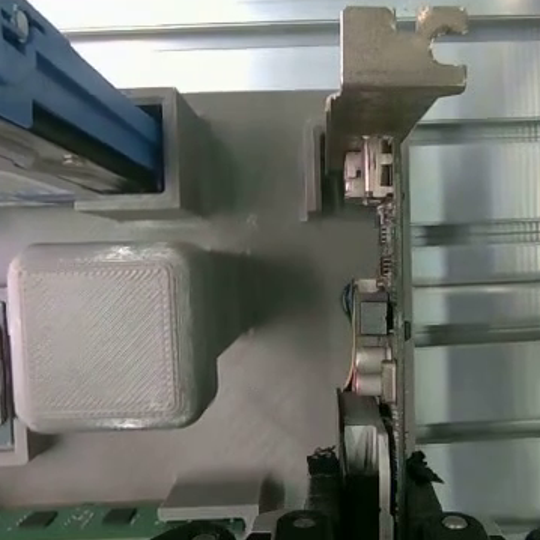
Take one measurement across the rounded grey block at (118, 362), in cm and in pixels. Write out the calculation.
Real size ≈ 2.8 cm
Edge pixels: (115, 245), (121, 430)
Apparent size = √((121 − 115)² + (430 − 245)²) = 185 px
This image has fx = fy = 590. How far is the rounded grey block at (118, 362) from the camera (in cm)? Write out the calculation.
Distance from the camera = focal length × real size / apparent size = 590 × 2.8 / 185 = 8.9 cm
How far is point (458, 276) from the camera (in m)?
0.239
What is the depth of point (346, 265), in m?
0.230
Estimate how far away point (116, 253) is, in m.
0.087
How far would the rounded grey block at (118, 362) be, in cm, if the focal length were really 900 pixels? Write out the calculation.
Distance from the camera = focal length × real size / apparent size = 900 × 2.8 / 185 = 13.6 cm
